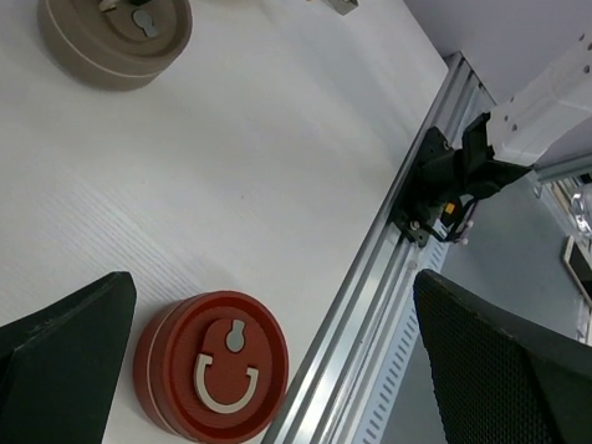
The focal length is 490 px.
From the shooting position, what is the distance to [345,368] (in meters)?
0.53

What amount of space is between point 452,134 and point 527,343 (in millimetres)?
750

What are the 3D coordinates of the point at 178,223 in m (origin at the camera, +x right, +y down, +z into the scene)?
(-0.107, 0.001, 0.437)

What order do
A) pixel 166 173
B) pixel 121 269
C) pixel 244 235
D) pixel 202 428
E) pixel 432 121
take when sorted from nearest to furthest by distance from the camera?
pixel 202 428, pixel 121 269, pixel 166 173, pixel 244 235, pixel 432 121

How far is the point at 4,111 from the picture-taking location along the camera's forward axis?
35.7 centimetres

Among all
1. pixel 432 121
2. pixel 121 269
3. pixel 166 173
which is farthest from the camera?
pixel 432 121

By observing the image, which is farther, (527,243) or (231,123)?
(527,243)

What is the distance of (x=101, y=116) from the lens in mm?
409

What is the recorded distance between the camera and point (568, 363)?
80 millimetres

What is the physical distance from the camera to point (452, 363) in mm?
120

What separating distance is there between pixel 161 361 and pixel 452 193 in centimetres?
45.8

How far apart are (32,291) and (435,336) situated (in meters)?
0.32

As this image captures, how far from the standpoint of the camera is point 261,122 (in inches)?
20.90

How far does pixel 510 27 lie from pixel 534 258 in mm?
396

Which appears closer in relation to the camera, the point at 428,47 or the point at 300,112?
the point at 300,112

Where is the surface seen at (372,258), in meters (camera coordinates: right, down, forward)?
(0.093, 0.044, 0.603)

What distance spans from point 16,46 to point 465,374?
1.346 ft

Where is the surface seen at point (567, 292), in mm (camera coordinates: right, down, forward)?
(512, 134, 944)

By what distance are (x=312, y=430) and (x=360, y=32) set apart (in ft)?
1.72

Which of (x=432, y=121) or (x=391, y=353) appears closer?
(x=391, y=353)

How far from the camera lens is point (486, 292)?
75.4 cm

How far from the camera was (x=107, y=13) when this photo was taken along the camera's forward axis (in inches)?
14.35

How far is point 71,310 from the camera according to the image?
105 mm
